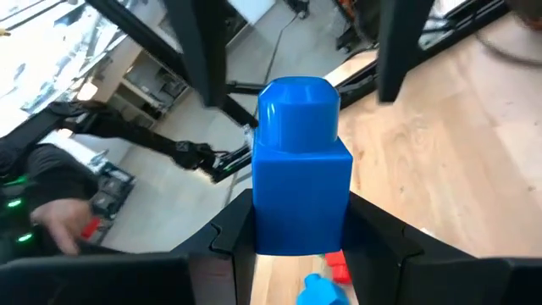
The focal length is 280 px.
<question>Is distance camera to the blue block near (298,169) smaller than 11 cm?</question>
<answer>Yes.</answer>
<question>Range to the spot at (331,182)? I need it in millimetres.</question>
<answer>Roughly 87 mm.</answer>
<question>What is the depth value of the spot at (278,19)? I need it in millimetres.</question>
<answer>Roughly 4955 mm.</answer>
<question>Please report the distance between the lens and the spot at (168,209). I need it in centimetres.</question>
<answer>Roughly 361.5 cm.</answer>
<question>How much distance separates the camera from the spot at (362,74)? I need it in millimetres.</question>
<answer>Roughly 587 mm.</answer>
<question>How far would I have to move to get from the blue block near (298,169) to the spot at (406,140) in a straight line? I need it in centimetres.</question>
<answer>Roughly 39.7 cm.</answer>
